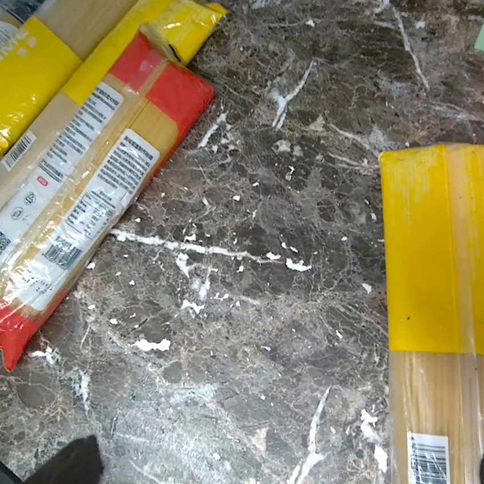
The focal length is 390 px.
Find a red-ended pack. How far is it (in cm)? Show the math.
Location: (130, 123)
Edge pixels: (32, 170), (110, 227)
Size in pixels = sqrt((110 - 32)^2 + (227 - 170)^2) = 97 px
True size: about 8.4 cm
Distance from the camera = focal length * true size / size in pixels = 390 * 8.4 / 97 = 33.8 cm
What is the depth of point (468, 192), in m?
0.275
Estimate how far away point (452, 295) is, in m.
0.256
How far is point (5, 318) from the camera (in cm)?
32.2
